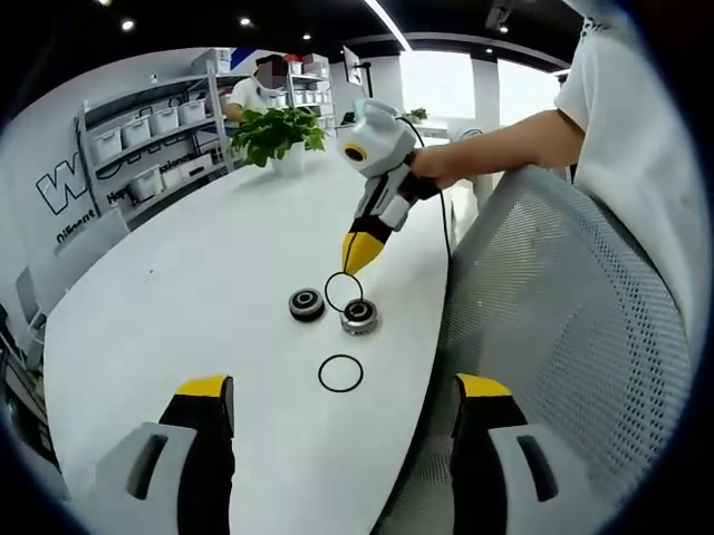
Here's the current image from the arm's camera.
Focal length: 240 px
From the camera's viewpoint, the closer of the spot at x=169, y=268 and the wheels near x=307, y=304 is the wheels near x=307, y=304.
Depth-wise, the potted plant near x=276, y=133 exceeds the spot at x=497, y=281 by 47.3 cm.
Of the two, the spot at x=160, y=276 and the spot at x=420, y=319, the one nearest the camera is the spot at x=420, y=319.
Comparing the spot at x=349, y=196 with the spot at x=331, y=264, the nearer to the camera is the spot at x=331, y=264.
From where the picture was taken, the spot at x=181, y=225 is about 59.8 cm away.
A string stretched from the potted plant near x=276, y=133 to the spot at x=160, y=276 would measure 62.5 cm.
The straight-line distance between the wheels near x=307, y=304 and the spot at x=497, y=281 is 22.6 cm.
